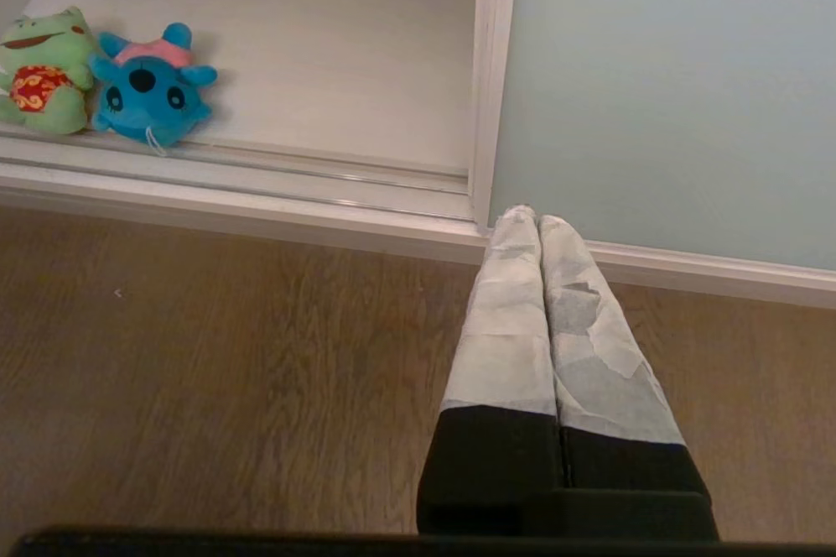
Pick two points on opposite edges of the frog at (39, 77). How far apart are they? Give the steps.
Physical span: about 15.8 cm
Endpoints: (31, 128), (50, 15)
Span in pixels = sqrt((50 - 31)^2 + (128 - 15)^2) = 115 px
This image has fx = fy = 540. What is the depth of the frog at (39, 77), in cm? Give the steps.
Depth = focal length * physical span / span in pixels = 540 * 15.8 / 115 = 74.2 cm
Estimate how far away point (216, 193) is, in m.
0.74
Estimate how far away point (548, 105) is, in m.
0.51
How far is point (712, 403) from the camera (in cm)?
77.8
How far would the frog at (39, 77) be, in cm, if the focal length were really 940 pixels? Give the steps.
Depth = focal length * physical span / span in pixels = 940 * 15.8 / 115 = 129.1 cm
